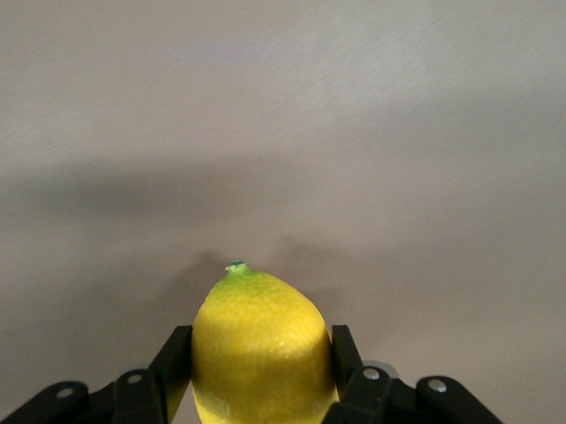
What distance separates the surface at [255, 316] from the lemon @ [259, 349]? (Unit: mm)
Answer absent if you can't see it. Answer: 13 mm.
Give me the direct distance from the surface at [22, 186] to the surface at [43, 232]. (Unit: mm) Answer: 26 mm.
